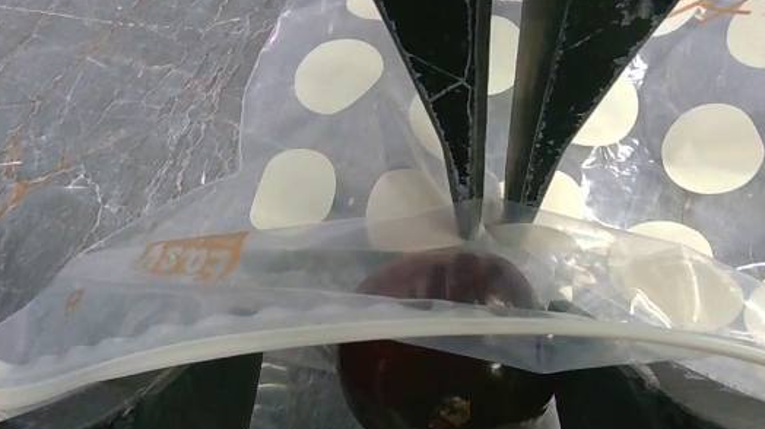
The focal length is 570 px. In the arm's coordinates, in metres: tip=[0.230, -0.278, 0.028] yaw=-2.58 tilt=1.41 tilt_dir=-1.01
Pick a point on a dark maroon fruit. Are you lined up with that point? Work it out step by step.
Dark maroon fruit: at (418, 397)
Spot straight below the gripper: (402, 313)
Error right in the picture ≈ 0.005 m
Error up in the picture ≈ -0.028 m
Picture right, in the arm's axes = (cos(yaw), sin(yaw)) = (cos(-2.58), sin(-2.58)) = (-0.846, -0.533)
Picture up, in the arm's axes = (-sin(yaw), cos(yaw)) = (0.533, -0.846)
Move = error right · picture right + error up · picture up = 0.005 · (-0.846, -0.533) + (-0.028) · (0.533, -0.846) = (-0.019, 0.021) m
New position = tip + move = (0.230, -0.278) + (-0.019, 0.021) = (0.211, -0.257) m
Distance to move = √((-0.019)² + 0.021²) = 0.028 m
Lined up (within 0.02 m)? 0.028 ≥ 0.02, so no
